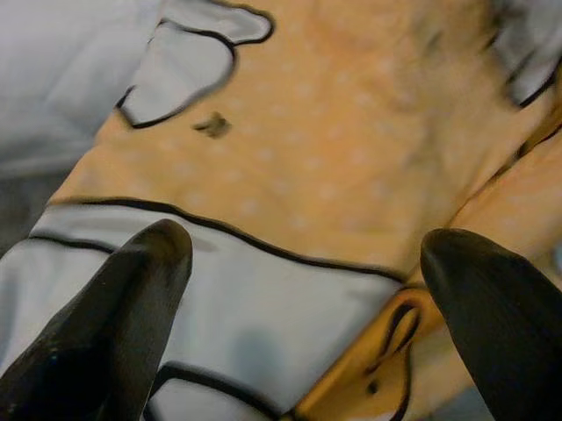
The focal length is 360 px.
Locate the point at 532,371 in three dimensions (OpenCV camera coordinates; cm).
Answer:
(4.6, 3.0, 6.5)

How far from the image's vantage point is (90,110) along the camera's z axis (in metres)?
0.318

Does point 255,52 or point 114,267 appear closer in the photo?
point 114,267

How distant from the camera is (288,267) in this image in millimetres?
177

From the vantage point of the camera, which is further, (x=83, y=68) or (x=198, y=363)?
(x=83, y=68)

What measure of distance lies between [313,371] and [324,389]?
0.010m

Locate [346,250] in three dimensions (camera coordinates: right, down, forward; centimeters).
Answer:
(3.4, 2.3, 18.4)

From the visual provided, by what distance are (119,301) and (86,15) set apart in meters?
0.331

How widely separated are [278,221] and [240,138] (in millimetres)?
62

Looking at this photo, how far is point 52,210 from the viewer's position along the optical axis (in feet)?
0.586

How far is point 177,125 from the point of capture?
22.1 cm

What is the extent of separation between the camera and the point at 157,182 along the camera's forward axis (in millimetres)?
189

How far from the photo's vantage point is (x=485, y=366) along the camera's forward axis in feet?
0.251

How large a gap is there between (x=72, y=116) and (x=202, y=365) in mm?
270

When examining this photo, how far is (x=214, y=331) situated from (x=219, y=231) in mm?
49

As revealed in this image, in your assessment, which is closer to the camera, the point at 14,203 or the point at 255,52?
the point at 255,52

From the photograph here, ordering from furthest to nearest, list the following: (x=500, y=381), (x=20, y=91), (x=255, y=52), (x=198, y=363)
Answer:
1. (x=20, y=91)
2. (x=255, y=52)
3. (x=198, y=363)
4. (x=500, y=381)

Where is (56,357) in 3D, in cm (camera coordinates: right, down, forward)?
(-3.5, 2.4, 5.5)

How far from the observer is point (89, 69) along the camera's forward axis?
1.046ft

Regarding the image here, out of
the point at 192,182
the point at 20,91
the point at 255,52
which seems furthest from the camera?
the point at 20,91

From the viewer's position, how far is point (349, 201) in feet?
0.645

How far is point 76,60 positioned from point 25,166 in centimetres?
10.7

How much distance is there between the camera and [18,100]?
31.6cm
